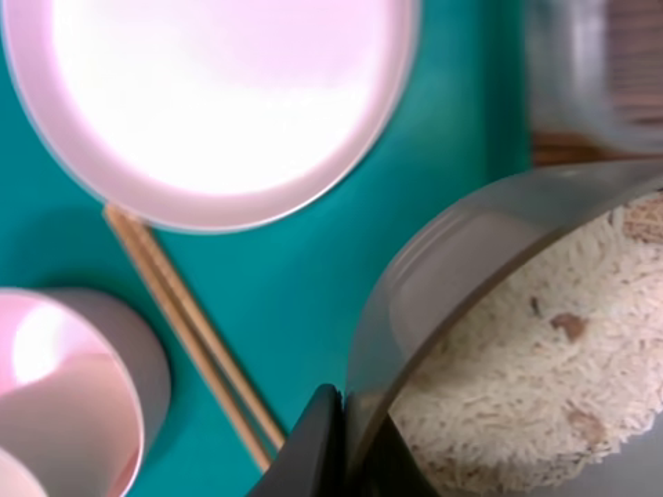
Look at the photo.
- point (428, 84) camera distance: 204 millimeters
- greater camera distance (point (283, 130), point (517, 307)): point (283, 130)
- measured depth of point (149, 164): 225 millimeters
- point (580, 460) depth from viewpoint: 114 millimeters
- point (517, 307) distance from point (314, 334): 144 millimeters
- lens-to-point (658, 211) distance: 96 millimeters
- point (314, 334) camera distance: 234 millimeters
